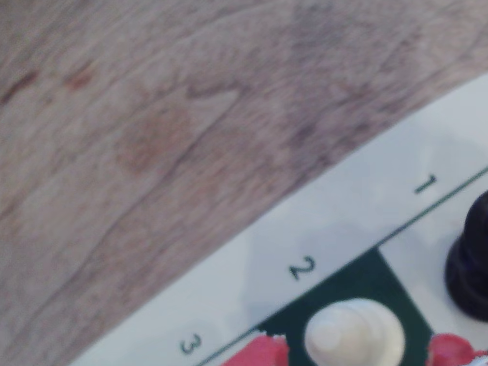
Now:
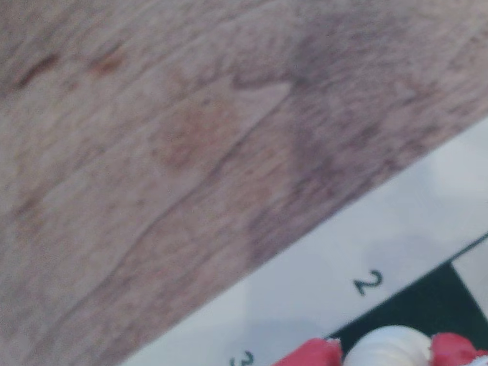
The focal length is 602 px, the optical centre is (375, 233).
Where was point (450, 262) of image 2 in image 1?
[376, 248]
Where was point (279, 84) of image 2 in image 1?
[228, 92]
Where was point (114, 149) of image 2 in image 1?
[83, 156]
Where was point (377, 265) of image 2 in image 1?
[310, 252]
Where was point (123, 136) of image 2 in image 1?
[92, 144]
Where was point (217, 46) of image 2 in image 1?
[173, 60]
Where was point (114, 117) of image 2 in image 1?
[84, 127]
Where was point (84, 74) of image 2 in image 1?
[59, 90]
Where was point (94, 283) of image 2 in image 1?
[66, 277]
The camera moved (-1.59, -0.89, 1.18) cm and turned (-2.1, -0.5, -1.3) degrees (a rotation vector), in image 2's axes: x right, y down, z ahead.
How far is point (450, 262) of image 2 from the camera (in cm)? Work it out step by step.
Same point in image 1: (376, 248)
Lens distortion: small
Without the rotation = (376, 248) rotated by (2.1, 0.5, 1.3) degrees = (381, 226)
Disparity in x = 381 - 450 = -69 px
Pixels from centre = 381 - 375 = 6 px
Depth = (focal length * move right - pixels from centre * move ahead) / disparity = (602 * (-1.59) - 6 * 1.18) / (-69) = (-957.18 - 7.08) / (-69) = -964.26 / (-69) = 14.0 cm
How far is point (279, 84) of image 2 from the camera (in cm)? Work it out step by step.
Same point in image 1: (228, 92)
Lens distortion: too large to triangulate
Estimated depth: about 15.7 cm
